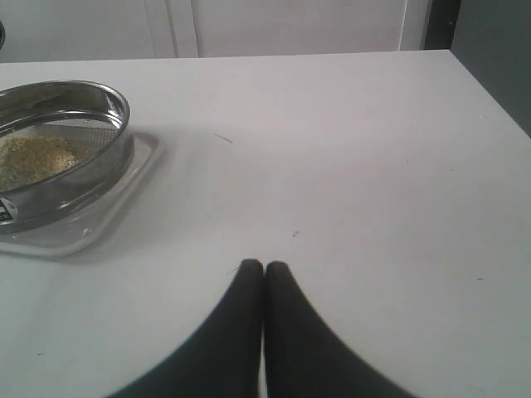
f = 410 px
Is the sieve seen at <81, 116> leftwards compared to the claw? (Y/N)
Answer: Y
How much more forward travel do the fingers need to be level with the sieve seen at <81, 116>?
Answer: 390 mm
